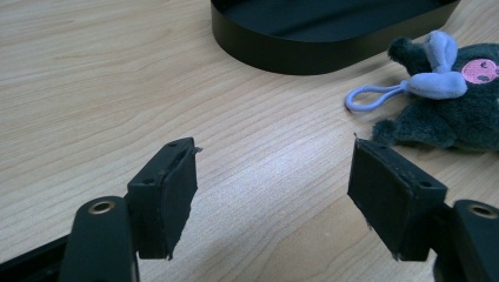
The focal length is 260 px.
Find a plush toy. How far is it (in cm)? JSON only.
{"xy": [450, 119], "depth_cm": 14.9}
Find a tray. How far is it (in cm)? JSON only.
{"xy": [311, 25], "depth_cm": 25.8}
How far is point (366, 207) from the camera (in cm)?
8.6
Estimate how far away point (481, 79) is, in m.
0.146
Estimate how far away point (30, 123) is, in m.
0.164
